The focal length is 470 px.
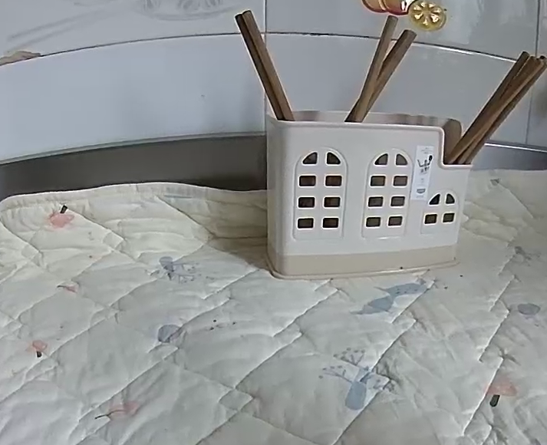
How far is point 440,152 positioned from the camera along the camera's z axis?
1.338ft

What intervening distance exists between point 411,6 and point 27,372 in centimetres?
50.5

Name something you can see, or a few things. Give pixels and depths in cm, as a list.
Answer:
- quilted mat (277, 384): 28.7 cm
- white house-shaped utensil holder (366, 199): 41.0 cm

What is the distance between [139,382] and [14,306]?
17.8cm

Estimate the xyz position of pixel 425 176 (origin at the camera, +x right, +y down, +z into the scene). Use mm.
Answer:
(136, -46, 413)

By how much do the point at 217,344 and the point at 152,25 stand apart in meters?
0.324

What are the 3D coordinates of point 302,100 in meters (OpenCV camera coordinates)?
(0.030, -0.132, 0.495)

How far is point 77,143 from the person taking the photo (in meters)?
0.475

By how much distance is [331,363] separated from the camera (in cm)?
30.6

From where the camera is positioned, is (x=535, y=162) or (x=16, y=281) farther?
(x=535, y=162)

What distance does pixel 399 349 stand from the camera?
0.322m

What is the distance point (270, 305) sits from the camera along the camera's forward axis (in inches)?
14.93

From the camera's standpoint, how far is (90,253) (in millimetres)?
459

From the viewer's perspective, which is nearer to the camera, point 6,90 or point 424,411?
point 424,411

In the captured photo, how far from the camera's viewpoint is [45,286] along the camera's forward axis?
41.7 centimetres

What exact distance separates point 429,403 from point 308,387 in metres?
0.078

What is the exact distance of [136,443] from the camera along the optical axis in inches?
9.27

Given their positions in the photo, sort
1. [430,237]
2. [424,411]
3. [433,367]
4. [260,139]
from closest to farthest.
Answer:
[424,411] → [433,367] → [430,237] → [260,139]
